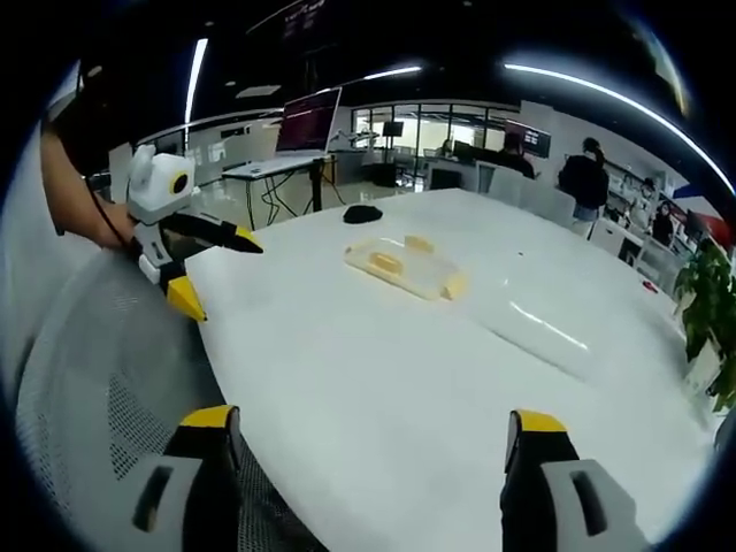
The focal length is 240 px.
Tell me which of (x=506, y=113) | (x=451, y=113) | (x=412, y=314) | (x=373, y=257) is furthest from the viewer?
(x=451, y=113)

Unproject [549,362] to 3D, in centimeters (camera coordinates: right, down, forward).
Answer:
(22.1, 8.6, 22.9)

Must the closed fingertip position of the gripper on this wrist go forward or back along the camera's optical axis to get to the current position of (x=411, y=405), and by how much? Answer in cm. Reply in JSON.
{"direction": "forward", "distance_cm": 7.1}

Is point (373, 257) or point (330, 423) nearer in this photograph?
point (330, 423)

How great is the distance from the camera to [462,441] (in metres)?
0.167

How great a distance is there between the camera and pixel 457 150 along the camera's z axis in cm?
355.0

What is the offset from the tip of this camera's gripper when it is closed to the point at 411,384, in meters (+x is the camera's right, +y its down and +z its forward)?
(0.028, 0.033, 0.090)

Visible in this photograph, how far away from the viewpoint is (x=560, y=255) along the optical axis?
0.500 metres

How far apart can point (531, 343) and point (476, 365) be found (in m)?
0.098

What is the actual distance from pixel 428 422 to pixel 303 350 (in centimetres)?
14.7

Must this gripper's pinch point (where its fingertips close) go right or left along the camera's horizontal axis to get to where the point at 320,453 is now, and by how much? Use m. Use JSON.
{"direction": "left", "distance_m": 0.050}

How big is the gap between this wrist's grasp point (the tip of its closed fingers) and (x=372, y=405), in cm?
8.4

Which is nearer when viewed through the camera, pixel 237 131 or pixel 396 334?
pixel 396 334

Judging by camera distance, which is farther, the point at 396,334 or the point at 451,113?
the point at 451,113

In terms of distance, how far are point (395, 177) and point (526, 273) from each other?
4681mm

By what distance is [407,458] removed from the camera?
0.516 feet

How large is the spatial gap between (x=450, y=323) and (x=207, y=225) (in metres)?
0.332

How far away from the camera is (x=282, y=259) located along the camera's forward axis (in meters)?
0.415

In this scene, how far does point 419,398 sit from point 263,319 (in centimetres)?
20.7

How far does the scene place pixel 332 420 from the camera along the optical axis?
18.5 centimetres

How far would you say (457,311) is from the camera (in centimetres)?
31.0

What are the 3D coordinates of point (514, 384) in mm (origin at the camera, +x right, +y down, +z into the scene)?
(153, 97, 210)

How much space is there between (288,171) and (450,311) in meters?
0.556

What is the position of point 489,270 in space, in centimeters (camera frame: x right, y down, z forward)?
(21.8, -4.0, 40.2)

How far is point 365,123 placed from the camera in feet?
15.465

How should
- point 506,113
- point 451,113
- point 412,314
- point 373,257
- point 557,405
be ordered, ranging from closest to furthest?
point 557,405 → point 412,314 → point 373,257 → point 506,113 → point 451,113

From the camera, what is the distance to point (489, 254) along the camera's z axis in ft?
1.497
